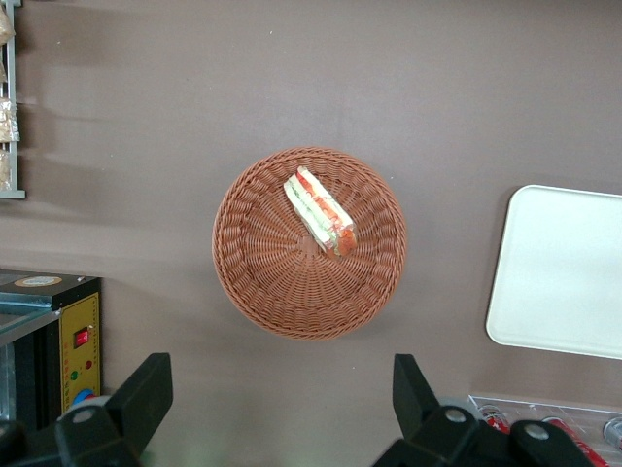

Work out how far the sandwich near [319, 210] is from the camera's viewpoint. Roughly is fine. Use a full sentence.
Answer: The sandwich near [319, 210] sits 0.52 meters from the camera.
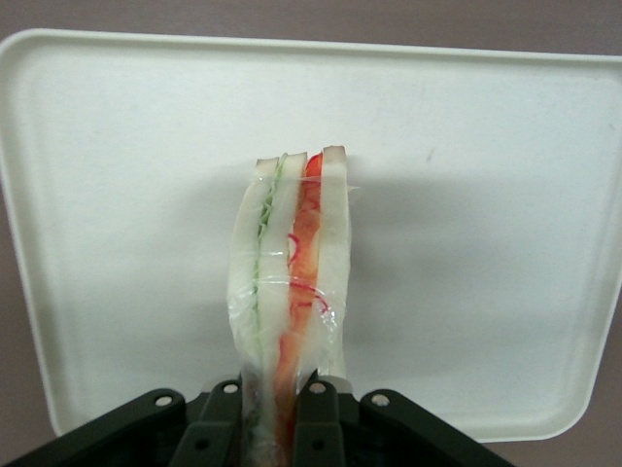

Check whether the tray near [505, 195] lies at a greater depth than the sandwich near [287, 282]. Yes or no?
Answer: yes
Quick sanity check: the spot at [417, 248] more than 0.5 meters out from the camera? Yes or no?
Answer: no
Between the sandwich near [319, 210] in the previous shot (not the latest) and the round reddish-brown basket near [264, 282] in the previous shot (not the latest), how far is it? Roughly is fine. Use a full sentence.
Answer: In the real scene, the round reddish-brown basket near [264, 282] in the previous shot (not the latest) and the sandwich near [319, 210] in the previous shot (not the latest) are separated by 0.17 meters, point to point.
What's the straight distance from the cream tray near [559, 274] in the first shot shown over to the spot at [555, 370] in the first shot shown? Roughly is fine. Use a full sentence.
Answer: The cream tray near [559, 274] in the first shot shown and the spot at [555, 370] in the first shot shown are 0.17 meters apart.
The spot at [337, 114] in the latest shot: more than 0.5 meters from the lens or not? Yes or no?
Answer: no
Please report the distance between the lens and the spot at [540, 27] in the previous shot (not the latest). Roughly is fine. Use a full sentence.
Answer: Seen from the camera, the spot at [540, 27] in the previous shot (not the latest) lies at a depth of 0.57 meters.
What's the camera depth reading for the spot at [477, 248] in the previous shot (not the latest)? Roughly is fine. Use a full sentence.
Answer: The distance between the camera and the spot at [477, 248] in the previous shot (not the latest) comes out to 0.61 meters.
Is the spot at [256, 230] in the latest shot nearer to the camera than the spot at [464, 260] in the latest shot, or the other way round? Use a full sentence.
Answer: Measured from the camera, the closer of the spot at [464, 260] in the latest shot and the spot at [256, 230] in the latest shot is the spot at [256, 230] in the latest shot.
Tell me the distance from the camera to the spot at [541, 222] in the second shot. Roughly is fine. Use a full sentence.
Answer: The distance from the camera to the spot at [541, 222] in the second shot is 0.25 meters.
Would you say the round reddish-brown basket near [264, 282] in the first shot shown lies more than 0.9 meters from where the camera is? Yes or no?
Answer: no
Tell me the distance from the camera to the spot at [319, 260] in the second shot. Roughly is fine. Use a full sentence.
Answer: From where the picture was taken, the spot at [319, 260] in the second shot is about 0.14 meters away.
